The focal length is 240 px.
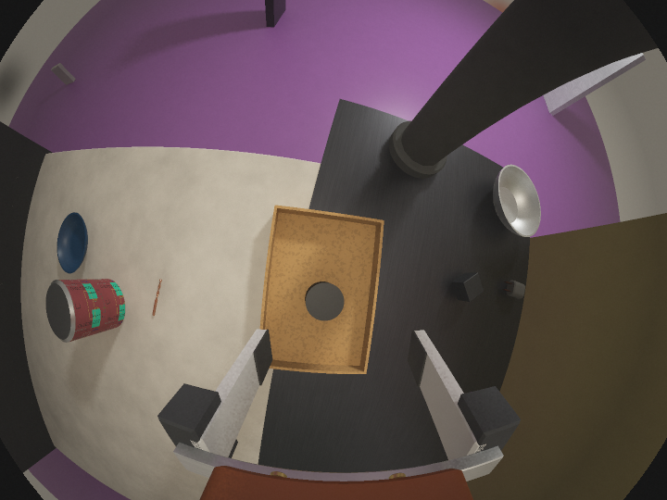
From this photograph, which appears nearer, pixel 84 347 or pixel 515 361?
pixel 84 347

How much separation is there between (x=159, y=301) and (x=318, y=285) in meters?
0.217

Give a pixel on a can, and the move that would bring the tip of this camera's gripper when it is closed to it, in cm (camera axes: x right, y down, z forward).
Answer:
[85, 307], offset (-28.8, 0.7, 2.4)

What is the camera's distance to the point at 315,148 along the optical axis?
1046 mm

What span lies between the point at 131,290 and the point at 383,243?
0.361 metres

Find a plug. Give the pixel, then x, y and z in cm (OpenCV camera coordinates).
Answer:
(515,289), at (30.0, 6.5, 30.9)

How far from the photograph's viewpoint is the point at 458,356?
0.307m

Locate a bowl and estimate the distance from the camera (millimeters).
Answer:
[517,201], 343 millimeters

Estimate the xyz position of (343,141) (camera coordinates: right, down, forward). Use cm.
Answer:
(1.3, -15.1, 30.7)

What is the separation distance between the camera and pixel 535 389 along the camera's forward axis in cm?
33.1

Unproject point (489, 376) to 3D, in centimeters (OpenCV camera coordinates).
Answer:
(27.4, 22.2, 31.4)

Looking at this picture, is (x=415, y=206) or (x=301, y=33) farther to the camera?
(x=301, y=33)

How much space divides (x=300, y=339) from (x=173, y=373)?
0.194 meters

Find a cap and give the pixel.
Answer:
(324,301)

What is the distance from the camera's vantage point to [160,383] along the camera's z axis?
242mm

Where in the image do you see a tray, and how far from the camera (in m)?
(310, 262), 0.284 m

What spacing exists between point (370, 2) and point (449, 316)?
2.437 meters

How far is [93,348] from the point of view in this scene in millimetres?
223

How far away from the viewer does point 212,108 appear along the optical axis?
98.8cm

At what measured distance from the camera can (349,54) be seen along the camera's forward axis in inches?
44.69

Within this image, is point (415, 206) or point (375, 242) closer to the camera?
point (375, 242)

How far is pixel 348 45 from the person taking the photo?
3.749ft
